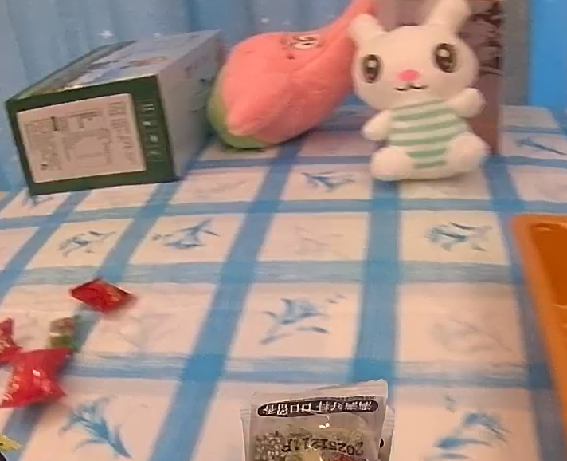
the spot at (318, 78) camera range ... 0.670 m
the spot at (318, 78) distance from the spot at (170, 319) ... 0.349 m
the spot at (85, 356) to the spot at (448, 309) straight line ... 0.274 m
